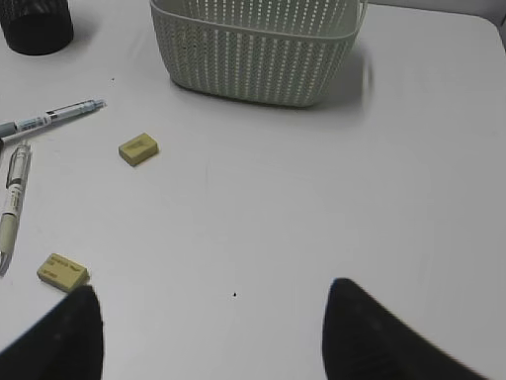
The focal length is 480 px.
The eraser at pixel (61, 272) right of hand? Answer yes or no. No.
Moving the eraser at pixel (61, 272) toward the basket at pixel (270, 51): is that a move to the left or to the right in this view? Right.
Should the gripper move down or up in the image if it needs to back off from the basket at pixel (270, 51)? Down.
